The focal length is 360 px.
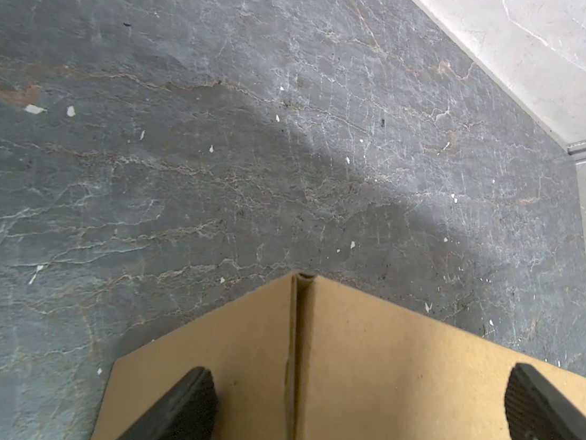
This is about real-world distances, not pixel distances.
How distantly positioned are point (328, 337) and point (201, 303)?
0.513 ft

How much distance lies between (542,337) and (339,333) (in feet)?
1.75

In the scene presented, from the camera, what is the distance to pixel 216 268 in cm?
24.1

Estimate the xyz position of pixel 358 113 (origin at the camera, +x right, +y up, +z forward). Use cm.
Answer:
(6.2, 9.3, 32.2)

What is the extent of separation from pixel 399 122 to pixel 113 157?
25.7 centimetres

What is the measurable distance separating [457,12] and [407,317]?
0.48 m

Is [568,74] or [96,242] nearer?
[96,242]

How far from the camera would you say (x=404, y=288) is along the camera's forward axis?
330 mm

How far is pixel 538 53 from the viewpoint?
1.541ft

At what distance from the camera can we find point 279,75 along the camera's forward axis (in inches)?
11.04

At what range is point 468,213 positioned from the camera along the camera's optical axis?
40.5 cm

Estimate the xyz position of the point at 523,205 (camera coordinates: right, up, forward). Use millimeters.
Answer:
(354, 21, 492)

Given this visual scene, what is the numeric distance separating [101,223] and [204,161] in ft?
0.21

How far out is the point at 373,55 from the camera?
0.34m

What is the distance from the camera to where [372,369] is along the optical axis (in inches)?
3.79

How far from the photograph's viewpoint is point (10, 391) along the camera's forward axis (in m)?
0.19

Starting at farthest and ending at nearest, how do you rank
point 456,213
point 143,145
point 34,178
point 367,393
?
point 456,213
point 143,145
point 34,178
point 367,393

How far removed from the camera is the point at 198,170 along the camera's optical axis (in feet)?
0.79

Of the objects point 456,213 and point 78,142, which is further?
point 456,213

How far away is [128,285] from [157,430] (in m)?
0.14

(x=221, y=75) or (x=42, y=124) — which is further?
(x=221, y=75)

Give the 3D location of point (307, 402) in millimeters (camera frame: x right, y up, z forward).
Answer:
(4, -38, 84)

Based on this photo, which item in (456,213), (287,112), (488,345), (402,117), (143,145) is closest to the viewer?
(488,345)
